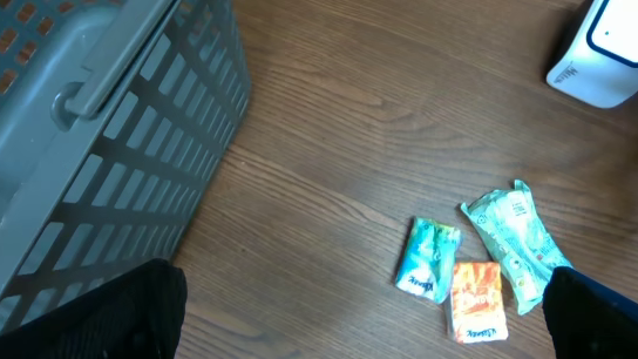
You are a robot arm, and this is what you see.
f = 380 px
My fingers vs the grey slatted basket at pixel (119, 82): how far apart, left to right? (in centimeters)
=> left: 10.4
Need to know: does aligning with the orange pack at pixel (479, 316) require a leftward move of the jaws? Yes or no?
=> No
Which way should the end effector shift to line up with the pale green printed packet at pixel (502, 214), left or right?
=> right
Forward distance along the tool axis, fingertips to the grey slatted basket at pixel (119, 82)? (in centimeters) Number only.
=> 8.7
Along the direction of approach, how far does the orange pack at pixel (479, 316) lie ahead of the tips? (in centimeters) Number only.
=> 19.3
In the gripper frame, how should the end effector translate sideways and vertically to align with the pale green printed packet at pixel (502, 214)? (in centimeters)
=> right: 15.0, down: 16.8
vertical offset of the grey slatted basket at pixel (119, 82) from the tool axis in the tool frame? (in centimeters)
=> up: 2.6
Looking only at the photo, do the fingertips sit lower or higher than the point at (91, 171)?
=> Lower
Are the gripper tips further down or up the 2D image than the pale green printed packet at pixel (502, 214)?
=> Down
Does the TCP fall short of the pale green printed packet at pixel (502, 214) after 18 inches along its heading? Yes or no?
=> No
